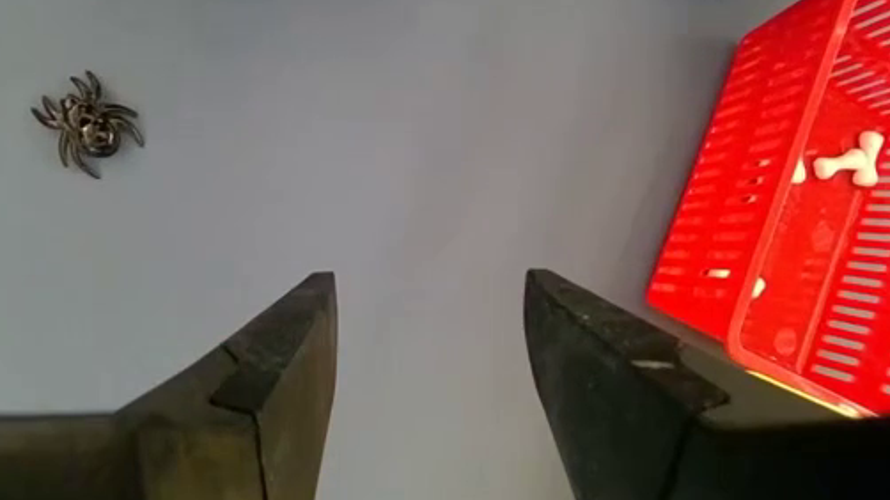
From the wrist camera, does the red basket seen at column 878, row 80 show up left or right of the gripper? Tell me briefly.
Answer: I'm going with right.
What's the lateral misalignment of the small dark spider relative to the jaws? Tell me briefly.
Answer: 0.103 meters to the left, approximately.
Homework: given the wrist camera view, must the robot's hand move up or down to point directly at the small dark spider? Tell me briefly.
Answer: Direction: up.
How much more forward travel do the fingers need to be level with the red basket? Tell me briefly.
Answer: Approximately 0.152 meters.
